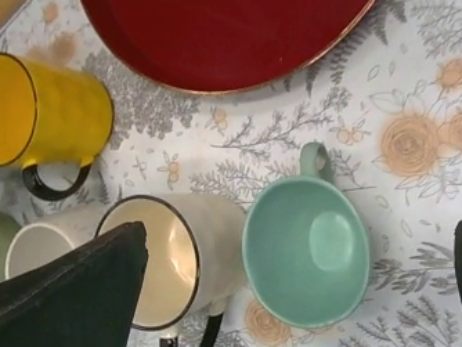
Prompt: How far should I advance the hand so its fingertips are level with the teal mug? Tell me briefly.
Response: Still 0.136 m.

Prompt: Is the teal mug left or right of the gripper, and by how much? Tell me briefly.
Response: Around 0.002 m right.

